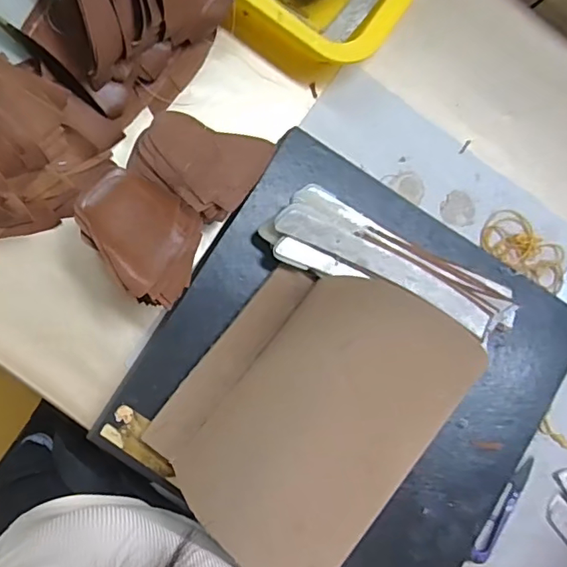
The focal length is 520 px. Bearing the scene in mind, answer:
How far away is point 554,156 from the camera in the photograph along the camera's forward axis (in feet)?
1.711

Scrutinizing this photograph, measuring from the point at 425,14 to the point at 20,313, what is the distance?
44.1 centimetres

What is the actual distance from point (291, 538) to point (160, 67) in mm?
369

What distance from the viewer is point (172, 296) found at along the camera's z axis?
1.218ft

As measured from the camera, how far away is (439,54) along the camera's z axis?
20.20 inches

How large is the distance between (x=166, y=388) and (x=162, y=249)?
11.3cm

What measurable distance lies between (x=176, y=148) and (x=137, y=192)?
0.043 m

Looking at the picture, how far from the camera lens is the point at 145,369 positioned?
398 mm

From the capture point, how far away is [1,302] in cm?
39.1

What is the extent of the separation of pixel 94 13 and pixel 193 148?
11.5 centimetres

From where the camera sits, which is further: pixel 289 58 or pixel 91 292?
pixel 289 58

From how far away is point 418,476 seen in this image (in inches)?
17.43

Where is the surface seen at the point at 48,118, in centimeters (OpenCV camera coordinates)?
(-19.1, -13.4, 39.4)

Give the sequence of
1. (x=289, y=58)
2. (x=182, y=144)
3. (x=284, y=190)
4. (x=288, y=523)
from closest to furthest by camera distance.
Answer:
1. (x=288, y=523)
2. (x=182, y=144)
3. (x=284, y=190)
4. (x=289, y=58)

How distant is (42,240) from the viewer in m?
0.402

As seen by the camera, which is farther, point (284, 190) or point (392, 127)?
point (392, 127)

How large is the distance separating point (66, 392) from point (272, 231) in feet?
0.698

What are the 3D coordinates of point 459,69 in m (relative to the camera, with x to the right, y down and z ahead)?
(0.143, -0.185, 0.511)

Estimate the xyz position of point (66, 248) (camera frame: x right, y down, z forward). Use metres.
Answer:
(-0.182, -0.030, 0.405)

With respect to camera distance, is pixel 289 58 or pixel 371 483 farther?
pixel 289 58

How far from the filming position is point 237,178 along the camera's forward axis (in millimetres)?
383

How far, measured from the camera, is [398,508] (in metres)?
0.436

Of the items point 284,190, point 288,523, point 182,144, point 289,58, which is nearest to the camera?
point 288,523
